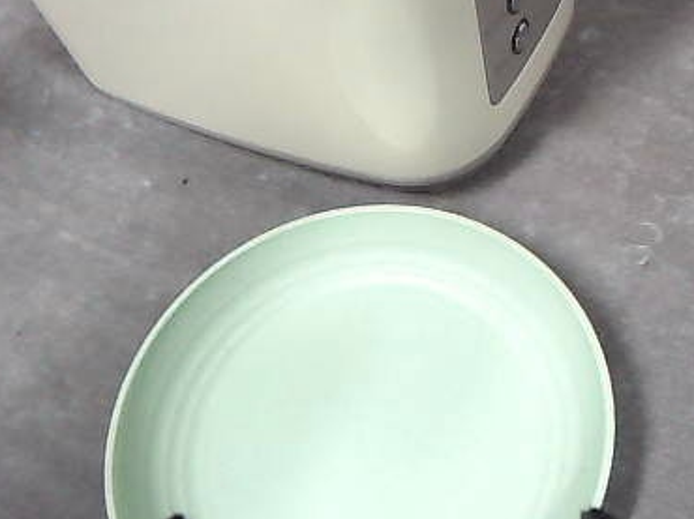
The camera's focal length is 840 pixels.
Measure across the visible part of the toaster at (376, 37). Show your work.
True size ≈ 24.5 cm
Edges: (59, 37), (563, 37)
Size in the image = 563 − 59 = 504 px
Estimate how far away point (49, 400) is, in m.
0.391
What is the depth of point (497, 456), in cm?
33.3
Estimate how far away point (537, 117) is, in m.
0.411
